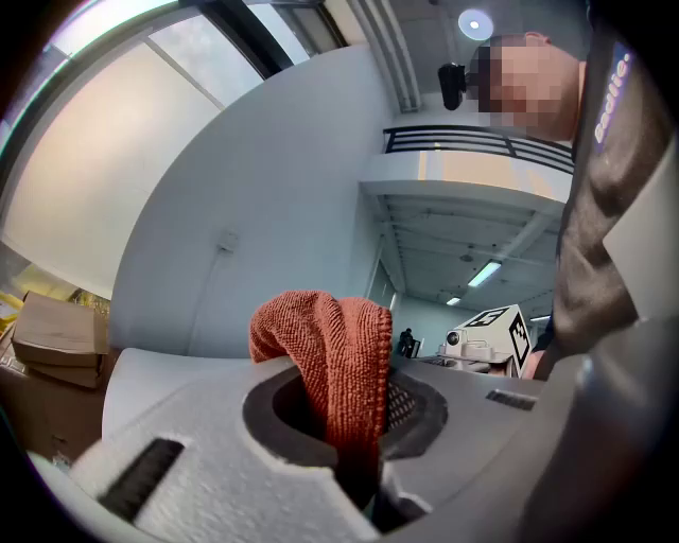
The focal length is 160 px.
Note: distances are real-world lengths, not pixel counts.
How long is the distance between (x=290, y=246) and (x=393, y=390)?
95.8cm

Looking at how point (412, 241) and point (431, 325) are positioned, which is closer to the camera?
point (412, 241)

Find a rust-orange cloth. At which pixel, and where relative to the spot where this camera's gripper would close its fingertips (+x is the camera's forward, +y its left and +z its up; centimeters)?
(329, 350), offset (-3.4, 1.3, 1.3)

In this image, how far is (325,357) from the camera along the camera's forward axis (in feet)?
0.25

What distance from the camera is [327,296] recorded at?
0.10 metres

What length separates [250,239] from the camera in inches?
28.17

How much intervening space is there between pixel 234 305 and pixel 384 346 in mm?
828

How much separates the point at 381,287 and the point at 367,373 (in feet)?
12.33

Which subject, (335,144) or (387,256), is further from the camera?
(387,256)

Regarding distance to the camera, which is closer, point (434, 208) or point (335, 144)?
point (335, 144)

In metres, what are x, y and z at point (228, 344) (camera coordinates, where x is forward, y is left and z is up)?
(0.674, 0.561, -0.372)

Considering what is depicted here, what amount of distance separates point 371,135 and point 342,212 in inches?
47.47

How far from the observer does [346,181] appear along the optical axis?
4.322 feet

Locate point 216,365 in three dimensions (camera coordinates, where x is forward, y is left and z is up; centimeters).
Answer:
(49.1, 48.9, -37.8)

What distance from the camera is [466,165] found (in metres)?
1.03

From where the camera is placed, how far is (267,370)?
70 millimetres

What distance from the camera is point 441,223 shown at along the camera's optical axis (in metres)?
1.97

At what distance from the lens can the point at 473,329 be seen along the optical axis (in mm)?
160
